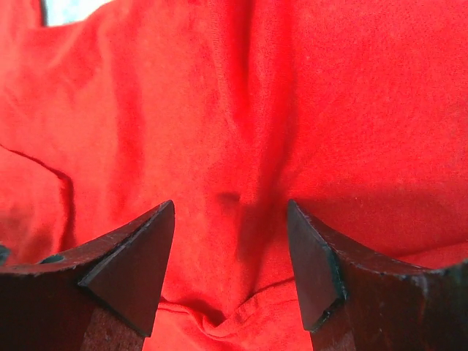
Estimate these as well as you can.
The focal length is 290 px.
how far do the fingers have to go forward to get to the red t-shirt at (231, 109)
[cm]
4.0
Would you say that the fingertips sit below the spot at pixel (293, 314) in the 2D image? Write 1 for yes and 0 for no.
0
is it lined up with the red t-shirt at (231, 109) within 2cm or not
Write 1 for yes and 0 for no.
0
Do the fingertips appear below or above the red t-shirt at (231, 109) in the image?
below
